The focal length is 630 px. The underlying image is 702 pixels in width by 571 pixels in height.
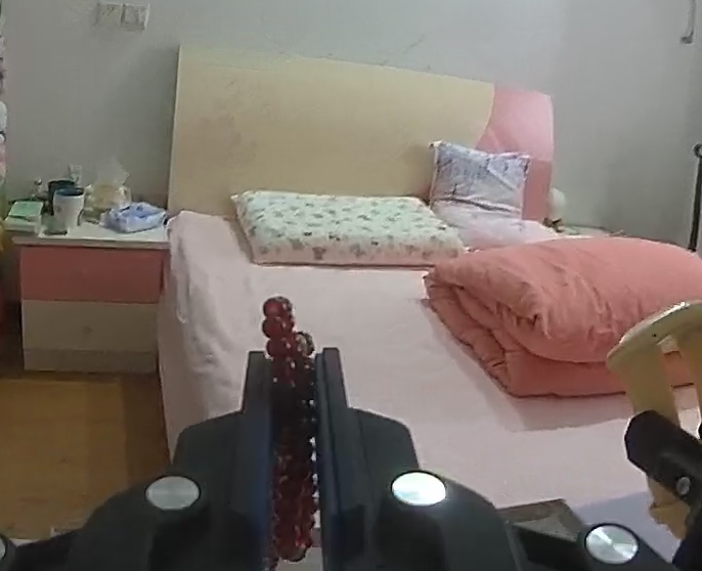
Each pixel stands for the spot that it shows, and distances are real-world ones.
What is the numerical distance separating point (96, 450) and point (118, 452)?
0.058 meters

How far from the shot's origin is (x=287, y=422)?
0.123 m

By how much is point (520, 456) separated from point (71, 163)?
5.512ft

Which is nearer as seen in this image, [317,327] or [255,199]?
[317,327]

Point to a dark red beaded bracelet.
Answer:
[292, 449]

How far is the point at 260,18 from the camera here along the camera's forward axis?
1987 millimetres

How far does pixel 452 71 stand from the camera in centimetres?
227.7

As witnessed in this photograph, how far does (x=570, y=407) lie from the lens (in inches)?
49.08

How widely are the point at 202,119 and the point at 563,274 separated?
4.174ft

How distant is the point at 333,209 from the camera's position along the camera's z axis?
79.31 inches

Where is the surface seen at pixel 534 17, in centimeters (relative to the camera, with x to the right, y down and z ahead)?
(76.6, -105.9, 231.2)

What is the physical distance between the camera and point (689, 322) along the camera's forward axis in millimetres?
187

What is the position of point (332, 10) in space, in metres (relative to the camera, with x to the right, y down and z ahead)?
(-0.055, -0.956, 2.054)

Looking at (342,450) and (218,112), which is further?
(218,112)

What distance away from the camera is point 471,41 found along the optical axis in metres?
2.259

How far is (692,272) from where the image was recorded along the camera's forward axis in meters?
1.366

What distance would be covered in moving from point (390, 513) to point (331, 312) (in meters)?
1.448
